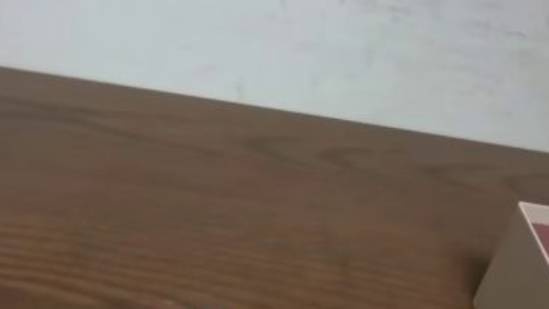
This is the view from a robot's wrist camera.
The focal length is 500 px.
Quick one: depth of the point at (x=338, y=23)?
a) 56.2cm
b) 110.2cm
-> a) 56.2cm
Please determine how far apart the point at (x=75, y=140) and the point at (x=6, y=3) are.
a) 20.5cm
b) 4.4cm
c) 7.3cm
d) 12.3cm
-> a) 20.5cm
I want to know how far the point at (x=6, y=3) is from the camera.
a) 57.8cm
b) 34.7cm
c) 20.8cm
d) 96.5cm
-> a) 57.8cm
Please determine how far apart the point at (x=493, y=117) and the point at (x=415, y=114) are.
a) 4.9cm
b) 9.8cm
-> b) 9.8cm
